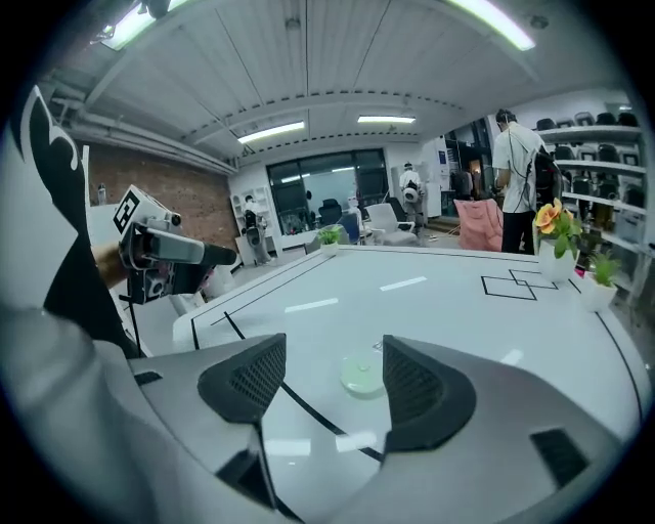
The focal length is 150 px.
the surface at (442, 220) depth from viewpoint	3736 millimetres
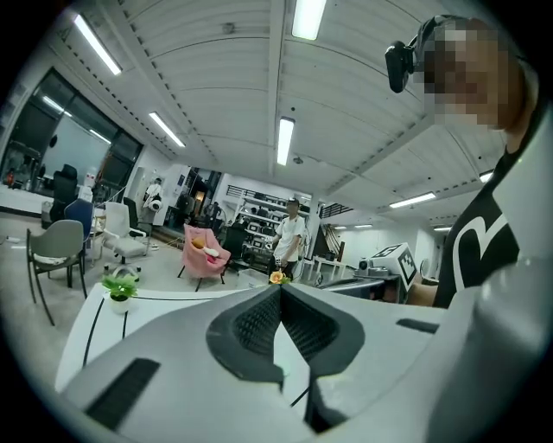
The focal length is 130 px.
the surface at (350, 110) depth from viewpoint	1367 millimetres
